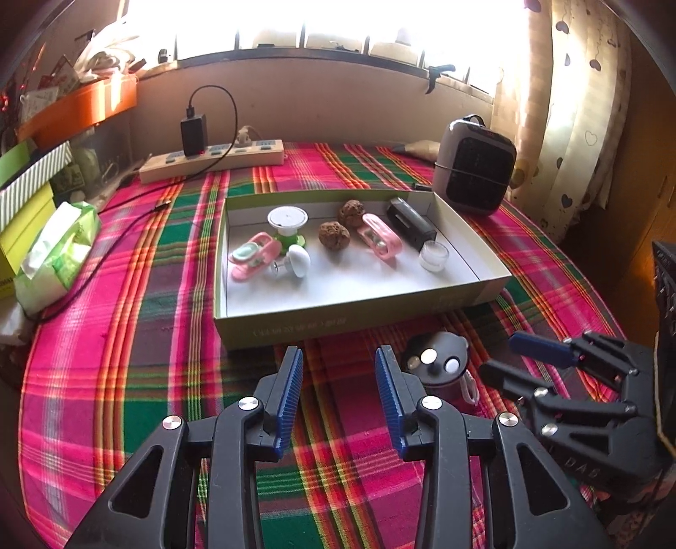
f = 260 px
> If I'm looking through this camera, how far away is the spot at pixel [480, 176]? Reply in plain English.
Relative to the camera, the spot at pixel [480, 176] sits at a depth of 29.4 cm.
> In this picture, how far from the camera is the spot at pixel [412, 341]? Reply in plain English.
The estimated depth of the spot at pixel [412, 341] from the camera is 17.0 cm.
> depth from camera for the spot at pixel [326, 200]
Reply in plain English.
The spot at pixel [326, 200] has a depth from the camera of 25.8 cm.
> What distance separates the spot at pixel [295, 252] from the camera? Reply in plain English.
Measured from the camera, the spot at pixel [295, 252] is 19.4 cm away.
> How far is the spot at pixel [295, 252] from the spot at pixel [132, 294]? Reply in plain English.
The distance from the spot at pixel [295, 252] to the spot at pixel [132, 294] is 15.1 cm.
